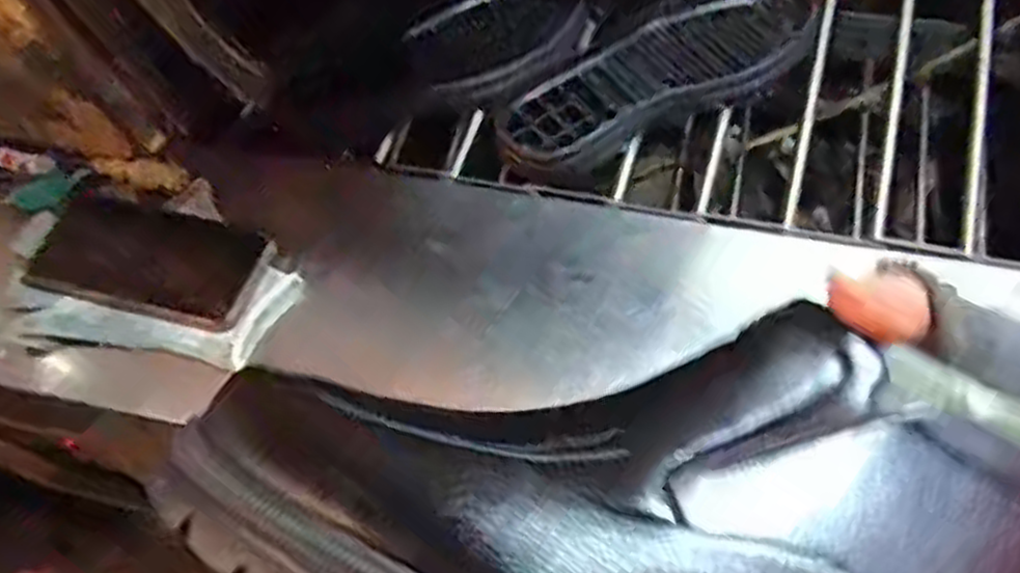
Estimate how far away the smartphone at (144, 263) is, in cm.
56.7
